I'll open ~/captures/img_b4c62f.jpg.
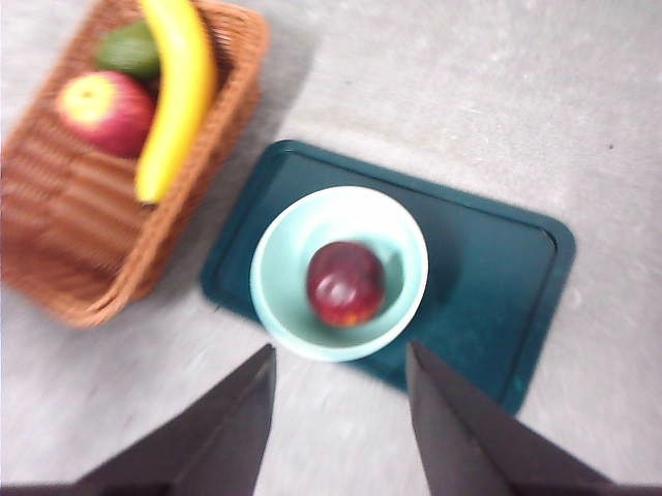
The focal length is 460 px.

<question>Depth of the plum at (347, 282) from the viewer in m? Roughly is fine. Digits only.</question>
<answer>0.31</answer>
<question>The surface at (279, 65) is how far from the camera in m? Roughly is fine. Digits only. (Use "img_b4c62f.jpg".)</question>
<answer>0.45</answer>
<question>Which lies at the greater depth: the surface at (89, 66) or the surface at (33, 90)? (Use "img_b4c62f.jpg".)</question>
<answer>surface at (33, 90)</answer>
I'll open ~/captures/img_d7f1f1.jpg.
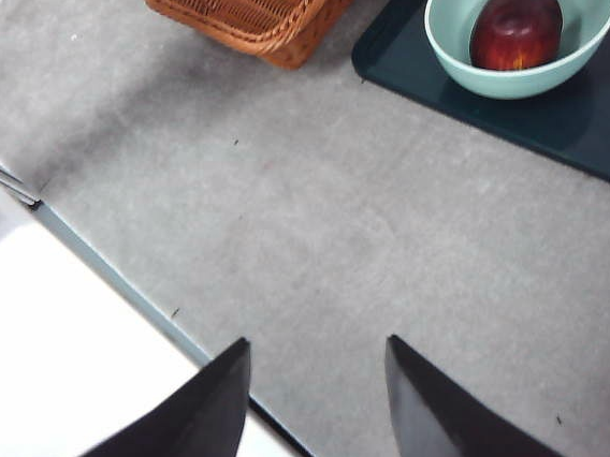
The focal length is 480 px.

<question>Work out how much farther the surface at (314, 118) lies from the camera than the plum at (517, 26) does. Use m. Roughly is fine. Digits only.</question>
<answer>0.10</answer>
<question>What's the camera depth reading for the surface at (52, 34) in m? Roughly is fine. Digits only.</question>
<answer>0.60</answer>
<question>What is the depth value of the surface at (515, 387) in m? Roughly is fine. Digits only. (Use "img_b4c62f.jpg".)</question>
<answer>0.32</answer>
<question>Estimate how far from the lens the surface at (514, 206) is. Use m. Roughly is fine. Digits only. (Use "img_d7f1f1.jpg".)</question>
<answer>0.32</answer>
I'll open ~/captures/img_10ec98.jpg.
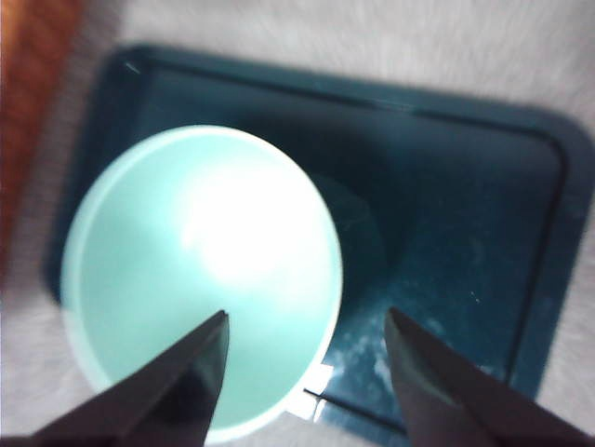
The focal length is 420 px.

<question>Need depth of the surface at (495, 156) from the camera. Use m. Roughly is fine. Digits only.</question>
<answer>0.19</answer>
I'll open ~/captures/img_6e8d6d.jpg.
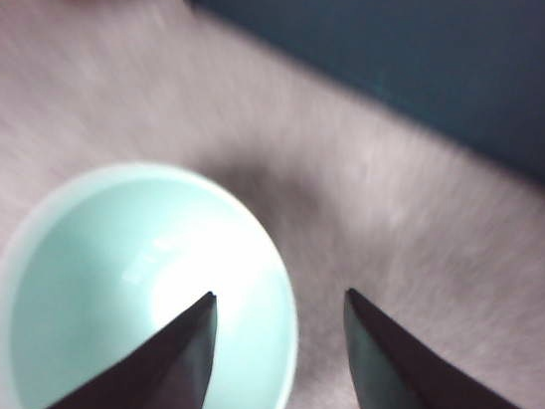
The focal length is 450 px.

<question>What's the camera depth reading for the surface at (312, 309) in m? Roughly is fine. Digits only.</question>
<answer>0.21</answer>
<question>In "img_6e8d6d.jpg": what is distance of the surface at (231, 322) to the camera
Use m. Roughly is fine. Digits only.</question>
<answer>0.21</answer>
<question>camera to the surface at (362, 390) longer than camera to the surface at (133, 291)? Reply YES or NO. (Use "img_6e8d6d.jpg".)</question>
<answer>NO</answer>
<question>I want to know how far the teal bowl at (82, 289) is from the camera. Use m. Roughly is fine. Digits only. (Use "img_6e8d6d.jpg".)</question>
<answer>0.21</answer>
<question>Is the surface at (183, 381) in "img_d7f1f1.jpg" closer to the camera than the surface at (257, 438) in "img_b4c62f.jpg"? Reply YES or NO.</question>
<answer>NO</answer>
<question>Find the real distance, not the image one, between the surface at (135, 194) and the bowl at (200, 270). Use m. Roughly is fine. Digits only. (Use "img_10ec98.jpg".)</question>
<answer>0.05</answer>
